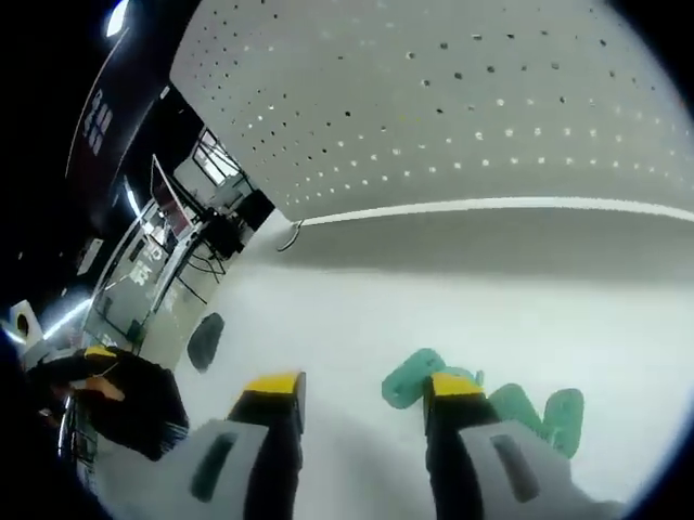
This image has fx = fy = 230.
* **the spot at pixel (549, 220)–the white bench located at (358, 314) distance:** 19.0 cm.
* **depth at the white bench located at (358, 314):** 19.5 cm.
* **the spot at pixel (290, 308) camera range:** 25.0 cm.
* **measured depth of the spot at pixel (427, 119):** 15.0 cm.
* **camera depth of the spot at pixel (309, 337):** 20.7 cm.
* **Euclidean the spot at pixel (321, 154)–the spot at pixel (511, 303):** 22.8 cm.
* **the spot at pixel (549, 220) distance from viewpoint:** 14.6 cm.
